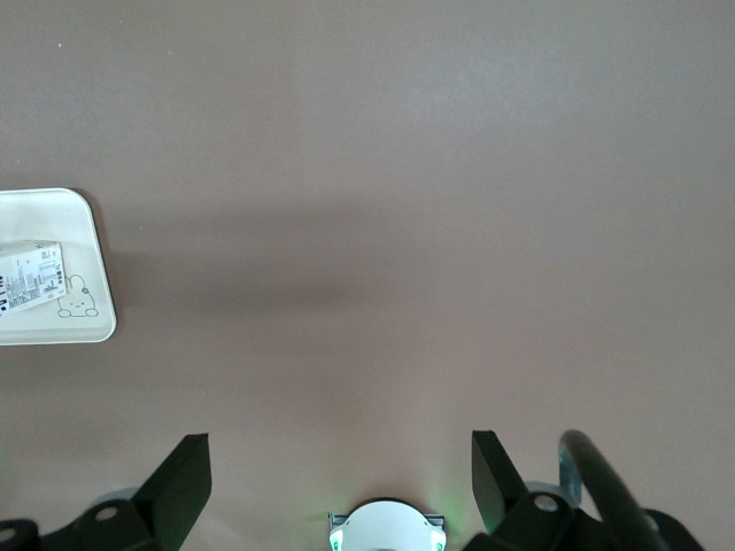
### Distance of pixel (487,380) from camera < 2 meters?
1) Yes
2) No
1

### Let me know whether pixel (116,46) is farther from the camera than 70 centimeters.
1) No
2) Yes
1

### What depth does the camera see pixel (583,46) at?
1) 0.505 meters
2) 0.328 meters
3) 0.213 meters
1

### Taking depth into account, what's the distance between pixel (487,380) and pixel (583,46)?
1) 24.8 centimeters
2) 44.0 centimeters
2

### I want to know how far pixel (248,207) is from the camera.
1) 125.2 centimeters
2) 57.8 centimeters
2

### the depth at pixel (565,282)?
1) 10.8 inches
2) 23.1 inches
2

